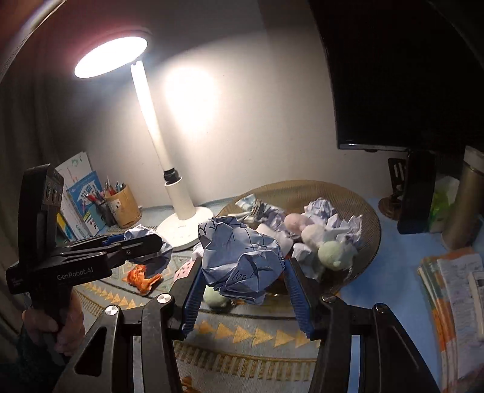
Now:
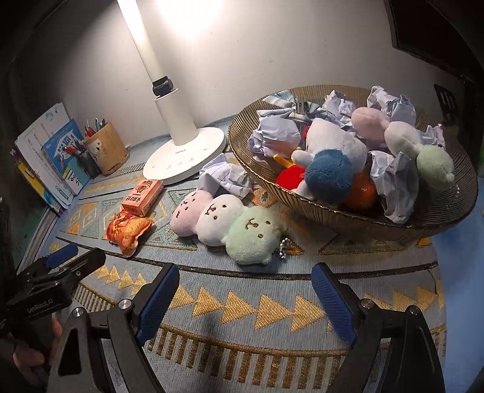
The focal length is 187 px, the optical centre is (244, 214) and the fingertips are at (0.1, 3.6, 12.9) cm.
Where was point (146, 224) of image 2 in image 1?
[157, 277]
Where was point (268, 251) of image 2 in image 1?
[224, 300]
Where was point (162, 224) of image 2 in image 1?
[168, 278]
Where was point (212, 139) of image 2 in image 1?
[204, 219]
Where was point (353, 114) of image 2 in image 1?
[285, 219]
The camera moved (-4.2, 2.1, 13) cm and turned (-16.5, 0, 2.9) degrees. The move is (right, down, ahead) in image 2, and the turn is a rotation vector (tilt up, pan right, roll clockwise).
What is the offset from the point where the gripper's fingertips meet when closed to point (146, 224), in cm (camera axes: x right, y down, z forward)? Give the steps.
In image 1: (157, 277)
Lens distortion: too large to triangulate
Depth by eye ≈ 20.3 cm
Right of the camera ≈ -11.8 cm
Down from the camera ≈ 1.2 cm
Offset = (right, down, depth) - fingertips = (-11.8, 1.2, 20.3) - (0.1, 3.6, 12.9) = (-11.9, -2.4, 7.4) cm
Between the fingers? no
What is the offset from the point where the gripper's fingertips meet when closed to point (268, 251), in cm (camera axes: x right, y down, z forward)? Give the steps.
In image 1: (224, 300)
Lens distortion: small
Corrected for the turn = (224, 300) rotated by (16.5, 0, -2.9) degrees = (228, 242)
Shift in x = 228 - 268 = -40 px
Pixels from centre = 228 - 244 = -16 px
Depth = (focal length × move right - pixels from centre × move ahead) / shift = (187 × (-4.2) - (-16) × 13) / (-40) = (-785.4 - (-208)) / (-40) = -577.4 / (-40) = 14.4 cm
Right of the camera = (x - centre x) × depth / focal length = (268 - 244) × 14.4 / 187 = 1.8 cm
Down from the camera = (y - centre y) × depth / focal length = (251 - 214) × 14.4 / 187 = 2.8 cm
Offset = (right, down, depth) - fingertips = (1.8, 2.8, 14.4) - (0.1, 3.6, 12.9) = (1.7, -0.8, 1.5) cm
Between the fingers? no
